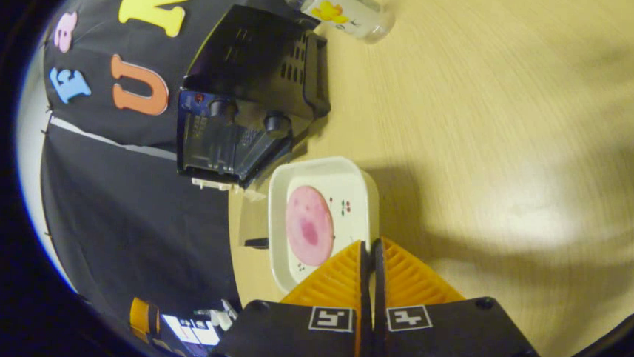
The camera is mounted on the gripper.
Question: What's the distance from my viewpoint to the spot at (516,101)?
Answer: 106 millimetres, roughly.

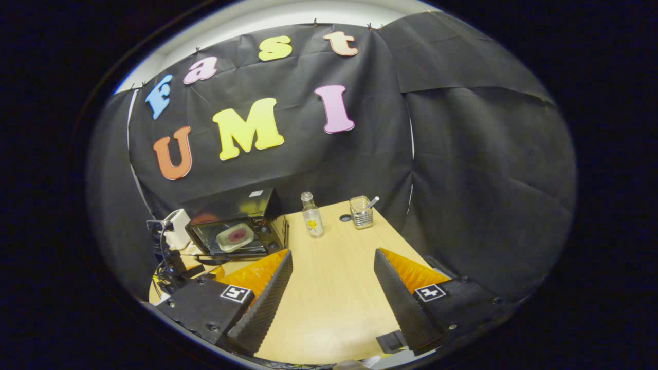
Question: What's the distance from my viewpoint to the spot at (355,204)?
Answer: 602 millimetres, roughly.

